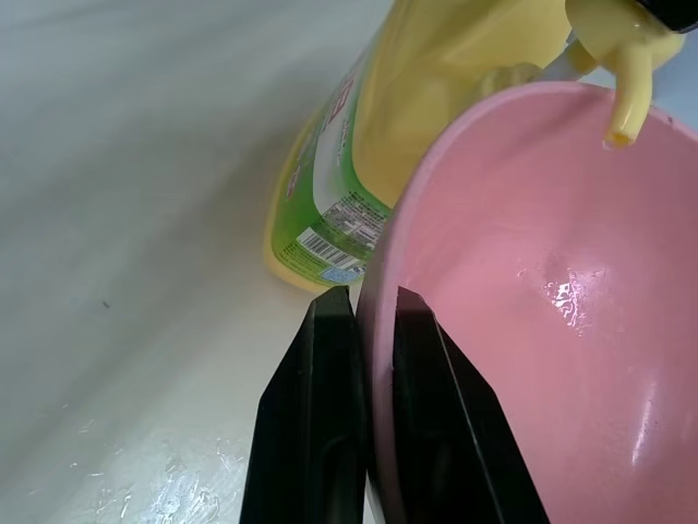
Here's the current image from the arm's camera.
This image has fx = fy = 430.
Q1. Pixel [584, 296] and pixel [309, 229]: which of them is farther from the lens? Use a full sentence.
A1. Looking at pixel [584, 296] and pixel [309, 229], the one further back is pixel [309, 229].

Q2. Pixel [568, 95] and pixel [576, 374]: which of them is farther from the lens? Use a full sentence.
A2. Looking at pixel [568, 95] and pixel [576, 374], the one further back is pixel [576, 374].

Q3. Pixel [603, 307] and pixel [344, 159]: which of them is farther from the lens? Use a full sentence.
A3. Looking at pixel [603, 307] and pixel [344, 159], the one further back is pixel [344, 159].

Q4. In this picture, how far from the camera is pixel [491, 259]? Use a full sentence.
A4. Looking through the camera, pixel [491, 259] is about 137 mm away.

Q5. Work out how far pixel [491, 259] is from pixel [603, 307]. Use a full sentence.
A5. Between pixel [491, 259] and pixel [603, 307], the distance is 48 mm.

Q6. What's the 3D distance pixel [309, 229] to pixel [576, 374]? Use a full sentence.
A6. The distance of pixel [309, 229] from pixel [576, 374] is about 130 mm.

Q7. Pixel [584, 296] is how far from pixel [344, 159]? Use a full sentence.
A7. The Euclidean distance from pixel [344, 159] to pixel [584, 296] measures 104 mm.

